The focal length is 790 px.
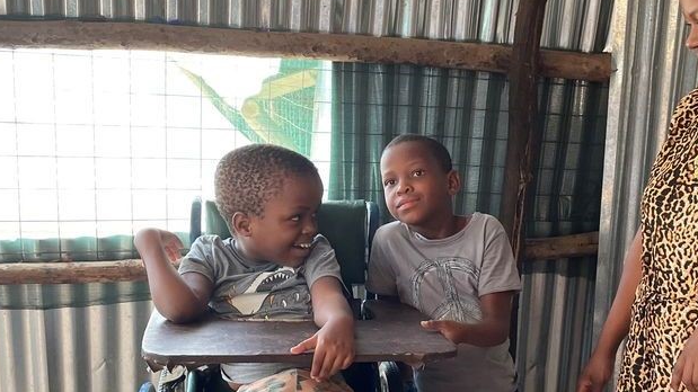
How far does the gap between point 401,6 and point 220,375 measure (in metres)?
1.45

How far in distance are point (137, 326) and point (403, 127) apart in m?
1.19

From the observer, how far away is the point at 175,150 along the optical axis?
9.16 ft

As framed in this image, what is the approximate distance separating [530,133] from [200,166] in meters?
1.20

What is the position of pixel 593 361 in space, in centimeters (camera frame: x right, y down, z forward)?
(58, 39, 181)

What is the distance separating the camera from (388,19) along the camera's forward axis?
9.22ft

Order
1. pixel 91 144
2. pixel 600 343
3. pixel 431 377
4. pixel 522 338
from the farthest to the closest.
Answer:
pixel 522 338 → pixel 91 144 → pixel 431 377 → pixel 600 343

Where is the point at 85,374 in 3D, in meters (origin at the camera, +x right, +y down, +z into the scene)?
(-0.93, 0.63, 2.81)

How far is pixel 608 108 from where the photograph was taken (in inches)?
118

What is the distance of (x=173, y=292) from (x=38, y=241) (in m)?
1.02

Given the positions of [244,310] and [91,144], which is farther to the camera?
[91,144]

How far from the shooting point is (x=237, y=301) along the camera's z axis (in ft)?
6.64

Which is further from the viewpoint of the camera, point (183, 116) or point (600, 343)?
point (183, 116)

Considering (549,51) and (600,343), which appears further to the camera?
(549,51)

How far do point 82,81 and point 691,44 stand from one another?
1.94 metres

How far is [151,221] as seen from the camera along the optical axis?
2822 mm

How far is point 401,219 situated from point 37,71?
134cm

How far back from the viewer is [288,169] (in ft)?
6.63

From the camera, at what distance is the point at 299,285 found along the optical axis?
2.07m

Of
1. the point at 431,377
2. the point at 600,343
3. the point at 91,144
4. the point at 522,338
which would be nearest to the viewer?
the point at 600,343

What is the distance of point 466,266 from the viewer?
7.02 feet

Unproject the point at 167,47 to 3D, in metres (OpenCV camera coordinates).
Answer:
(-0.58, -0.48, 2.59)

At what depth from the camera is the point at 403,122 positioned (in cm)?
288
